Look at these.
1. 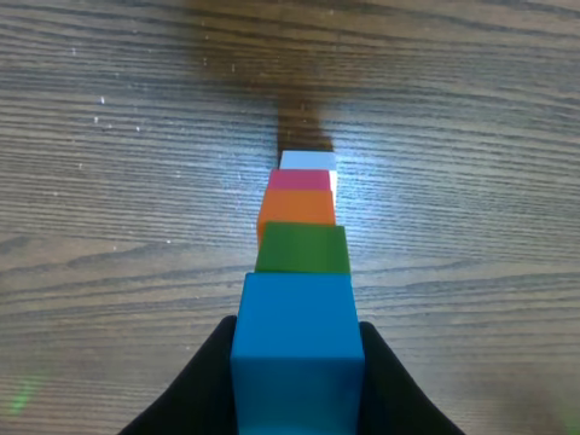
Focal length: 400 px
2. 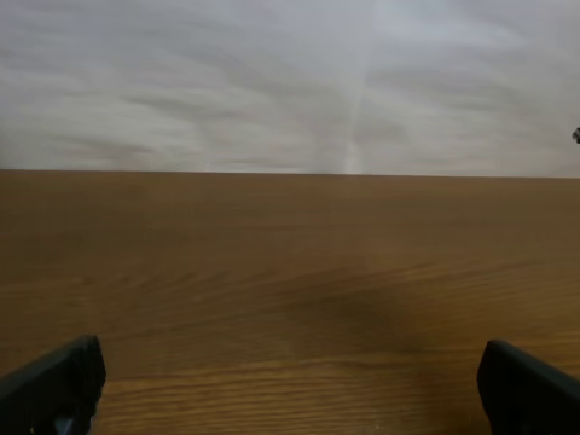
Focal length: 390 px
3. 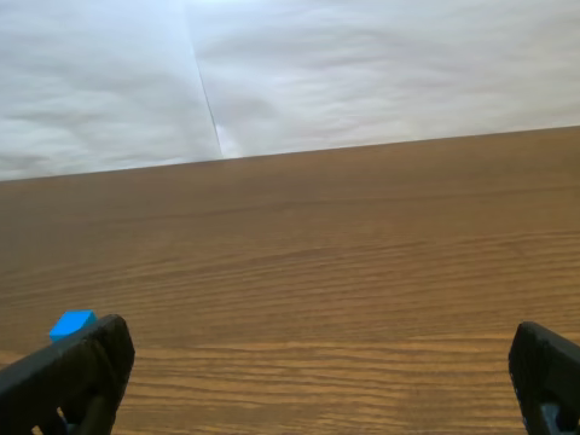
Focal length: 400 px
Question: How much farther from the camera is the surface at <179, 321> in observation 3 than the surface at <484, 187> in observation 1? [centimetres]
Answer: 16 centimeters

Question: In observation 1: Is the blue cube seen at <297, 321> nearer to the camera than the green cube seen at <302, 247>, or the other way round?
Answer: the blue cube

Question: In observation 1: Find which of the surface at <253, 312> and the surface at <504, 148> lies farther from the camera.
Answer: the surface at <504, 148>

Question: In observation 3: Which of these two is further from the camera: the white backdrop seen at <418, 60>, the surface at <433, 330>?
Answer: the white backdrop seen at <418, 60>

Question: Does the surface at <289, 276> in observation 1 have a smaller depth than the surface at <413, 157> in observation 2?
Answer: yes

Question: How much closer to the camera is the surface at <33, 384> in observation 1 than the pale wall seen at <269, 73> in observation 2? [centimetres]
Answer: 29 centimeters

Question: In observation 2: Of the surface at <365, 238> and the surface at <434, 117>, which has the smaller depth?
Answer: the surface at <365, 238>

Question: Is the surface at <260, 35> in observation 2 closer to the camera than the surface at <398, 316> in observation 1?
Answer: no

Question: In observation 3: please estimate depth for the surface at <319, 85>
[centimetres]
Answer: 58 centimeters

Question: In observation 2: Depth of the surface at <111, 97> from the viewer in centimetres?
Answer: 55 centimeters

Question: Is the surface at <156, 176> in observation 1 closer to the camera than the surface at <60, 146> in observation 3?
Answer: yes

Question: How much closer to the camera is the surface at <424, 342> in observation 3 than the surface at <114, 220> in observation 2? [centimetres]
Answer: 18 centimeters

